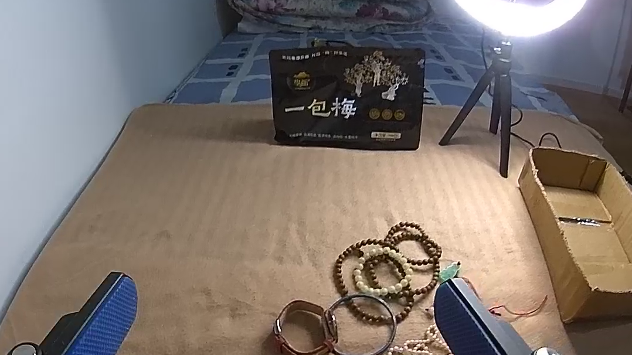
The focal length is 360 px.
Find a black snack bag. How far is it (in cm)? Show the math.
Pixel: (333, 95)
Endpoints: (272, 95), (422, 99)
Size in pixels = √((422 - 272)² + (99 - 95)²) = 150 px
Physical size ≈ 23.5 cm
Distance = focal length × physical size / size in pixels = 360 × 23.5 / 150 = 56.4 cm
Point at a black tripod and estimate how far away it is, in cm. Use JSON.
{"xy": [500, 71], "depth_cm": 46.0}
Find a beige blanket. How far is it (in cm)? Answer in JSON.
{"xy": [226, 225], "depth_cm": 44.2}
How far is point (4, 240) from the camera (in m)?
0.36
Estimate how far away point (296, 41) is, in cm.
110.0
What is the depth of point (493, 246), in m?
0.38
